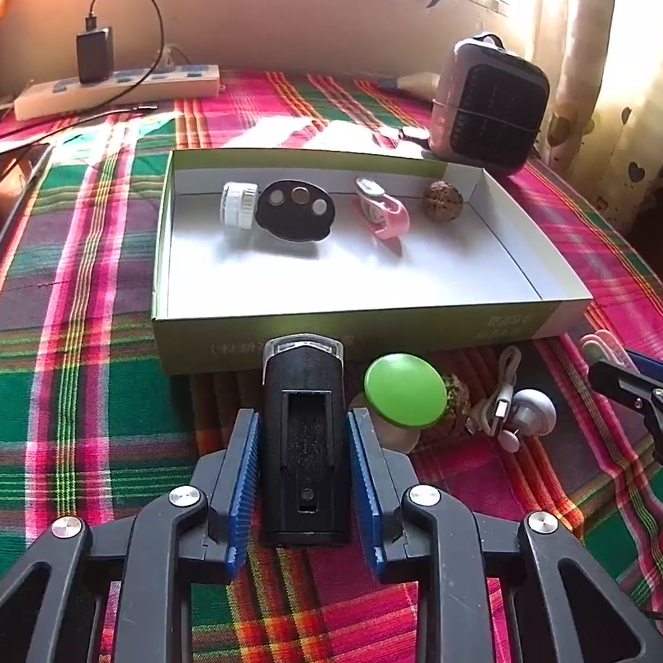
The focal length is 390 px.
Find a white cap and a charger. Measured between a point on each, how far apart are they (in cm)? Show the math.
White cap: at (239, 204), depth ≈ 21.4 cm
Charger: at (94, 55), depth ≈ 33.2 cm
Difference across the image ≈ 31.5 cm
Depth difference = 33.2 - 21.4 = 11.8 cm
Distance = sqrt(difference across the image^2 + depth difference^2) = sqrt(31.5^2 + 11.8^2) = 33.6 cm
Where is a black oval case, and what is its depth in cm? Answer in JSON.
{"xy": [296, 209], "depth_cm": 22.9}
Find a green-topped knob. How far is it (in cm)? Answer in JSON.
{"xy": [405, 391], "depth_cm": 14.2}
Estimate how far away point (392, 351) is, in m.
0.183
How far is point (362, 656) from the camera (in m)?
0.100
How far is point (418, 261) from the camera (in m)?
0.242
